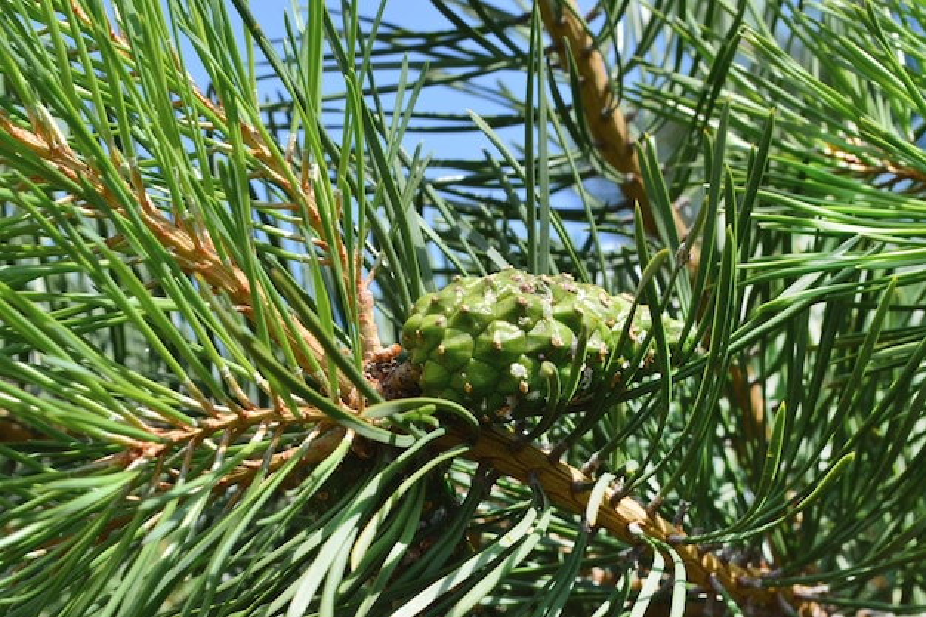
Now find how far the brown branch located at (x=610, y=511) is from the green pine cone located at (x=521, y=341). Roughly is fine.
45mm
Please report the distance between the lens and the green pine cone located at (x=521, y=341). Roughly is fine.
260mm
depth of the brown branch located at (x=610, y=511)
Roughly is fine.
289mm
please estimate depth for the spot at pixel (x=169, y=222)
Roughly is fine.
266mm
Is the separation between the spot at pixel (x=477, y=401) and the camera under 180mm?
No
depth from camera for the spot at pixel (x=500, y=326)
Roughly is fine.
261mm
